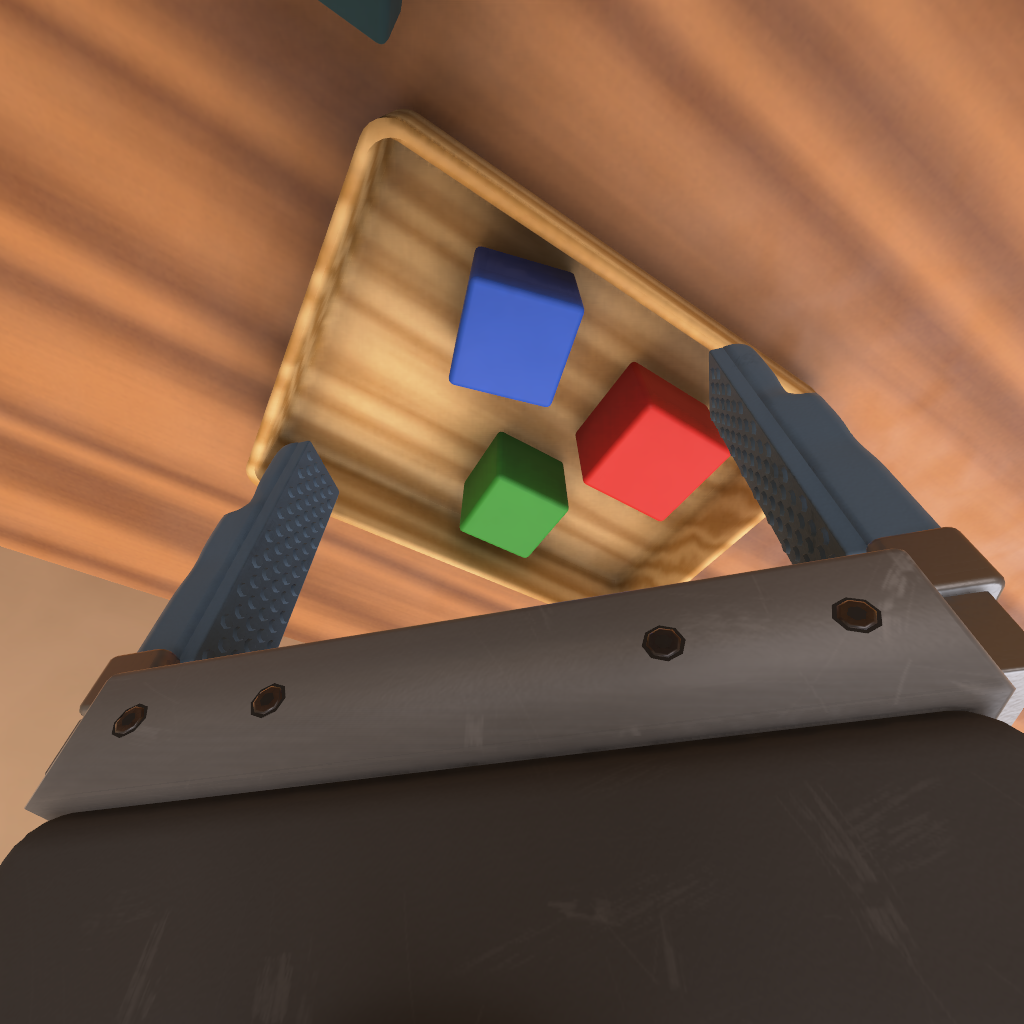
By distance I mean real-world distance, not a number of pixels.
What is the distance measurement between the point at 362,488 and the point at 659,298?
0.136 metres

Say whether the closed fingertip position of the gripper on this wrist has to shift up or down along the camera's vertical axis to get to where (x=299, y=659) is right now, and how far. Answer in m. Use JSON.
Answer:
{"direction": "down", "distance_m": 0.044}

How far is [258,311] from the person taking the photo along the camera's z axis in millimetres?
192

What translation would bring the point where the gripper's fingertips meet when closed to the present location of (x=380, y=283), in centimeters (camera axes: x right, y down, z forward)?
(-4.3, -5.3, 2.9)

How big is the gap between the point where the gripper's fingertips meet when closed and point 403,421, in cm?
7.7

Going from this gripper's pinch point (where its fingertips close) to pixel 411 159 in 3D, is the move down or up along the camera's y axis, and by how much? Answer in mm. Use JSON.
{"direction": "up", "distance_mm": 80}

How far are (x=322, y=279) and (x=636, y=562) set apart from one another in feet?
0.608

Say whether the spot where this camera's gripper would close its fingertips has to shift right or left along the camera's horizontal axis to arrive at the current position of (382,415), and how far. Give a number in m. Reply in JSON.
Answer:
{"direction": "left", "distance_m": 0.050}

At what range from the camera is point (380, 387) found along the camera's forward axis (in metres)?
0.207

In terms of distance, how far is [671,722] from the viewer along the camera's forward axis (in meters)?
0.055

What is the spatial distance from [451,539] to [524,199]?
0.133 m

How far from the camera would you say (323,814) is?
0.056 metres

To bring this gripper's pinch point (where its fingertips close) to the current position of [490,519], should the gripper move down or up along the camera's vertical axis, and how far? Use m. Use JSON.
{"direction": "down", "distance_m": 0.027}

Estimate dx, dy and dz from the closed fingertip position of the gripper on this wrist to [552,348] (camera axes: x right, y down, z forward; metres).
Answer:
(0.014, -0.025, 0.009)

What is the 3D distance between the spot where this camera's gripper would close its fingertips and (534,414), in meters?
0.064

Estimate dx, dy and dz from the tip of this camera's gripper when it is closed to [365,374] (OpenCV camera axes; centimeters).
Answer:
(-5.4, -2.8, 5.0)

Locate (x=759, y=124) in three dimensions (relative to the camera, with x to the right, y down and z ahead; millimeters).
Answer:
(72, -113, 157)

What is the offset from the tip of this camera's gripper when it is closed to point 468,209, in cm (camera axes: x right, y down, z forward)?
(-1.2, -7.0, 1.5)

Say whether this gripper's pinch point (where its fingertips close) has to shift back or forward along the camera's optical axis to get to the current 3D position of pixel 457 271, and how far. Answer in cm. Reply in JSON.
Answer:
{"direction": "forward", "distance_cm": 2.7}

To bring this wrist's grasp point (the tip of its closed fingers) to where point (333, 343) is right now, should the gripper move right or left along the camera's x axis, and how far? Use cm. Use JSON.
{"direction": "left", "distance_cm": 6.3}
